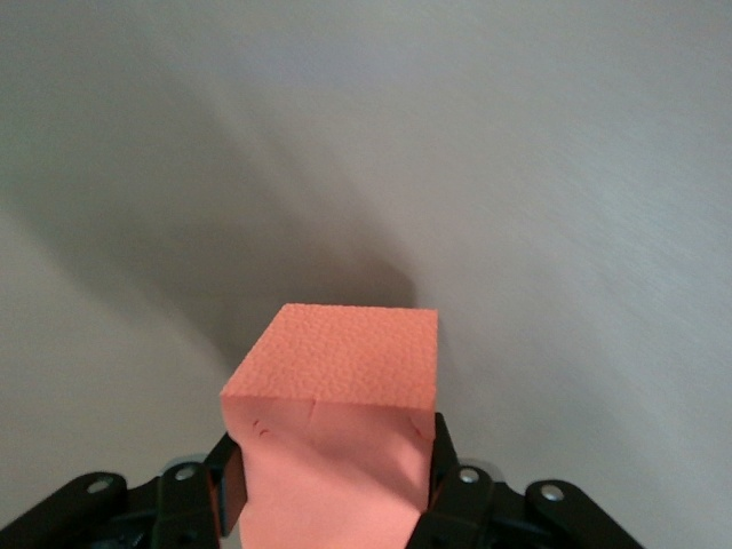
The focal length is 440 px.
**Question:** How far off is point (351, 128) from whoever took this picture? Report lengths in meters.
**Answer:** approximately 0.160 metres

**Question:** Tell me the distance from the viewpoint to the foam at pixel (332, 400). Report lengths in meters.
**Answer:** approximately 0.112 metres

**Question:** Depth to point (482, 39), please. Report lengths in meters.
**Answer:** approximately 0.145 metres

**Question:** Could you estimate how far point (589, 28) is from the camera? Report lengths in meters.
**Answer:** approximately 0.140 metres

**Question:** Estimate the camera's range to point (514, 72). Report lengths in meters.
**Answer:** approximately 0.147 metres

